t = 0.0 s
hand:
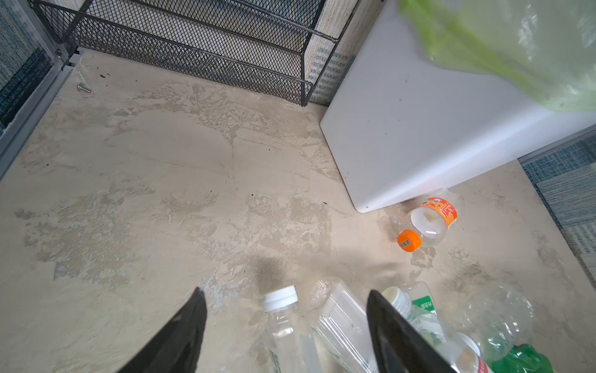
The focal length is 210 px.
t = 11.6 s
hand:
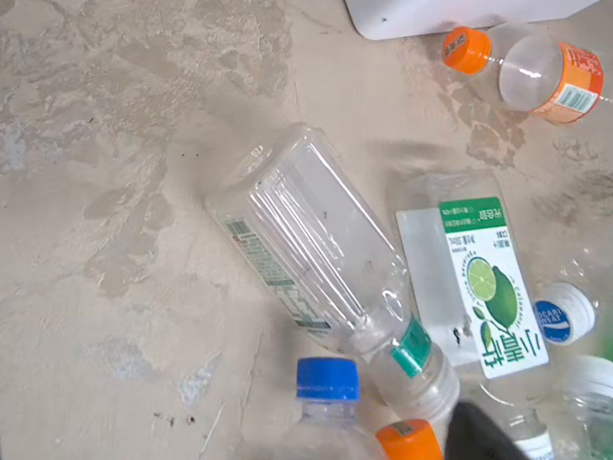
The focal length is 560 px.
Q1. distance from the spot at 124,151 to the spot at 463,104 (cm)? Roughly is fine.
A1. Somewhere around 27 cm.

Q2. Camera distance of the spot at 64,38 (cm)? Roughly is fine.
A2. It's about 29 cm away.

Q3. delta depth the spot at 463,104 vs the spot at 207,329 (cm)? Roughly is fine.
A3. Around 14 cm, I think.

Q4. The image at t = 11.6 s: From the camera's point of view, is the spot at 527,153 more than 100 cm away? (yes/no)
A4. no

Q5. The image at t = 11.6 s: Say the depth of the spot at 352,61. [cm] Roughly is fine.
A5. 40 cm from the camera.

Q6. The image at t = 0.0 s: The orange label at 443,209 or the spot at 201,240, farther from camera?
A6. The orange label at 443,209 is further.

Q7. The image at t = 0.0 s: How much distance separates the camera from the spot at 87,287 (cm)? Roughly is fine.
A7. I'd say 23 cm.

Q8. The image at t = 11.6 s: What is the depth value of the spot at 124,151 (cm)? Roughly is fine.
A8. It's about 30 cm away.

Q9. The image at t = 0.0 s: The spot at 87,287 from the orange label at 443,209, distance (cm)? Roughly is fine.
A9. approx 51 cm

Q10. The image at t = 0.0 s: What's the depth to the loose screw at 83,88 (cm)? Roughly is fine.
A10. 32 cm.

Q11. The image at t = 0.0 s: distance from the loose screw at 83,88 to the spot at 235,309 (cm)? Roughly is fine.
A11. It's about 38 cm.

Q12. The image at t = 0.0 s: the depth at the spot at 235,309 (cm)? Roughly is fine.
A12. Roughly 26 cm from the viewpoint.

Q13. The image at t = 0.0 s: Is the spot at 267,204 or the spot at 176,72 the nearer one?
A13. The spot at 267,204 is closer.

